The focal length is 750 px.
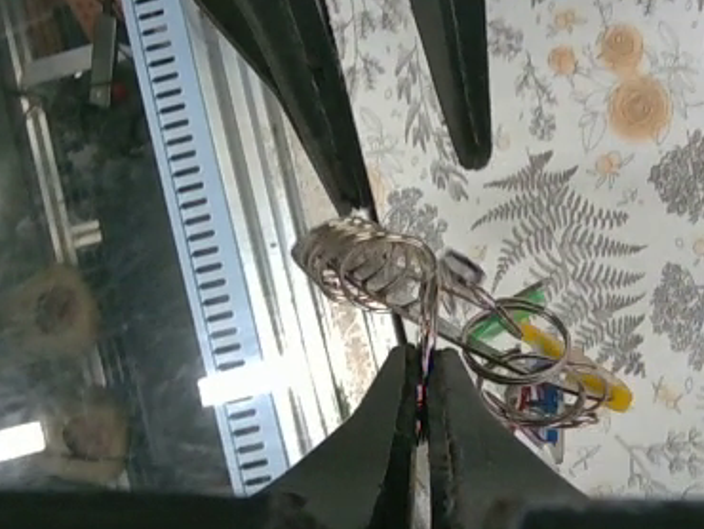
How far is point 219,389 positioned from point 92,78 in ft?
0.74

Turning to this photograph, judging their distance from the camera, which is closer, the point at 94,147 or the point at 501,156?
the point at 501,156

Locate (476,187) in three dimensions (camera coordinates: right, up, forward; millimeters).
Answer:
(81, 50, 479)

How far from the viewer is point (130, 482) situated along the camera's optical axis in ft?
1.69

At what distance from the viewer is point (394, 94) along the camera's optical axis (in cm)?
48.8

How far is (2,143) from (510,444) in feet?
1.70

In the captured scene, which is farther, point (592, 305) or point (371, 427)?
point (592, 305)

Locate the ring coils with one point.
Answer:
(368, 263)

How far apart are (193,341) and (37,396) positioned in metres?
0.12

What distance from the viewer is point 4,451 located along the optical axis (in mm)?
528

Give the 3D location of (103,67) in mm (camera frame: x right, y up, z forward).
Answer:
(-166, 133, 519)

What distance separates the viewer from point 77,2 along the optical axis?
0.52 metres

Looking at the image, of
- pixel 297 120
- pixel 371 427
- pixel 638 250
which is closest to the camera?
pixel 371 427

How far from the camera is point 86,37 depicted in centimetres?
52.1

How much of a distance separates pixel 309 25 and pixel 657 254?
15.69 inches

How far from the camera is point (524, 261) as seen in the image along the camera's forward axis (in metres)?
0.47

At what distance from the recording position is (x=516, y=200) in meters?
0.47

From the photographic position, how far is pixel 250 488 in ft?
1.64
